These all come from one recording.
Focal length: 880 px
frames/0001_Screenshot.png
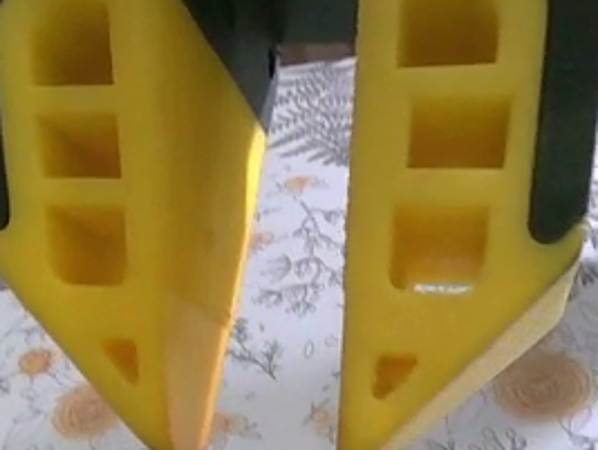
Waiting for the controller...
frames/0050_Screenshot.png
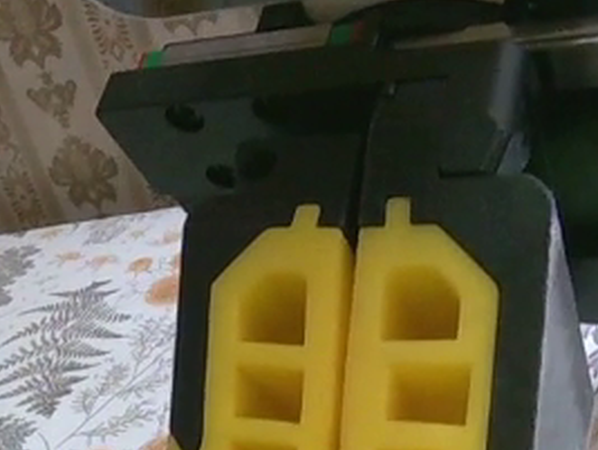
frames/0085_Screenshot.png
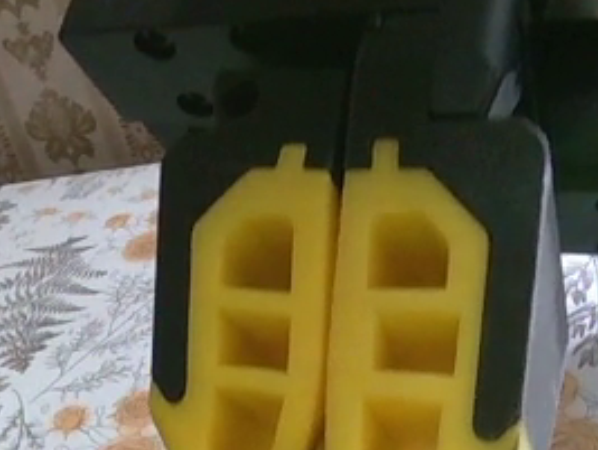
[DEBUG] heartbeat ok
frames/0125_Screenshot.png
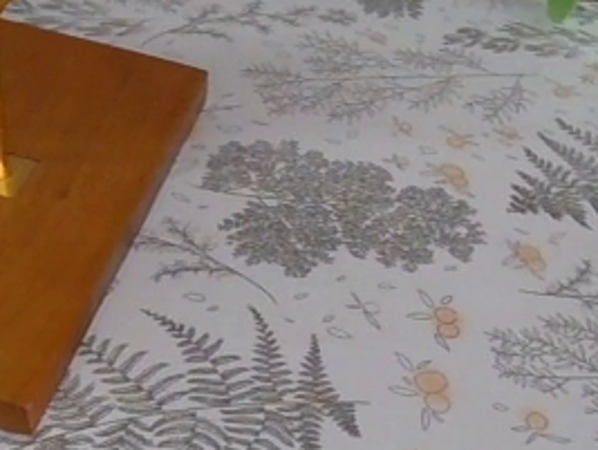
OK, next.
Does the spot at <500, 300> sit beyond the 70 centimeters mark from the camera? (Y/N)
N
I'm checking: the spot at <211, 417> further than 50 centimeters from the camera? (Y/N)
N
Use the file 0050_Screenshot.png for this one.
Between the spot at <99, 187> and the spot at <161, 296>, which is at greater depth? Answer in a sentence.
It would be the spot at <99, 187>.
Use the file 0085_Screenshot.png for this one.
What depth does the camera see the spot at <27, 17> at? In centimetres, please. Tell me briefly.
Around 73.4 centimeters.
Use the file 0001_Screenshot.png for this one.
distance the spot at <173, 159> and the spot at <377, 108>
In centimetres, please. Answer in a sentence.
I get 2.7 centimeters.
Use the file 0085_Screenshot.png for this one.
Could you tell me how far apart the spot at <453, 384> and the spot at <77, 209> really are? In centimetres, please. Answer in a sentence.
The distance is about 60.0 centimeters.
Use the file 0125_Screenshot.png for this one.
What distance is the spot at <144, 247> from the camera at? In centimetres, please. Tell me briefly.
36.9 centimeters or so.
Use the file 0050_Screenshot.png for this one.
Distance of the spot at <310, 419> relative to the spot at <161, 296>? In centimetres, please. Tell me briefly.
Just about 49.3 centimeters.
